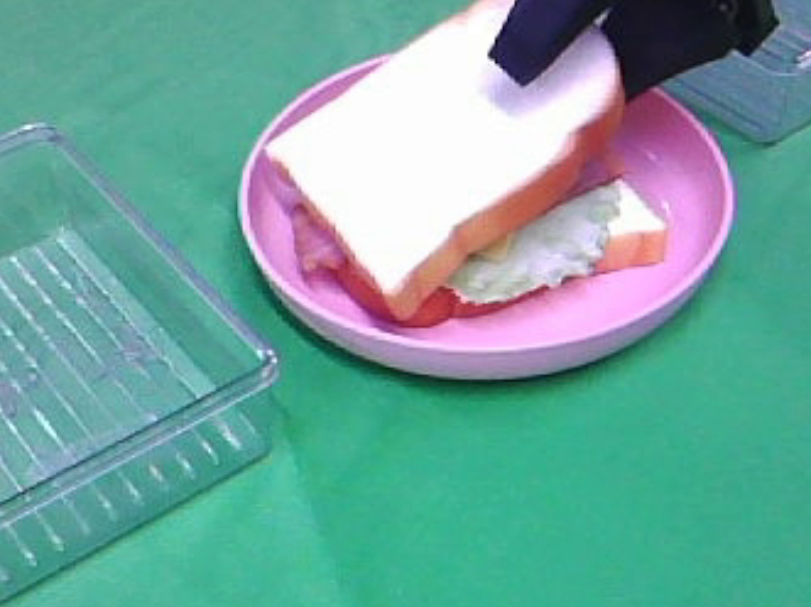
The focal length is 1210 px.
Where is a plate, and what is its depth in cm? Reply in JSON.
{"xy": [567, 326], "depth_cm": 49.9}
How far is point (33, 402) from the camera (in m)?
0.49
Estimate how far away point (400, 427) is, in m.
0.47
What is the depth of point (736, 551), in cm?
43.2
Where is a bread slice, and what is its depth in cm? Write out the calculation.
Position in the image: (434, 155)
Endpoints: (334, 234), (607, 43)
Size in pixels = √((607 − 334)² + (234 − 43)²) = 333 px
Real size ≈ 13.1 cm
Depth = focal length × real size / size in pixels = 1210 × 13.1 / 333 = 47.6 cm
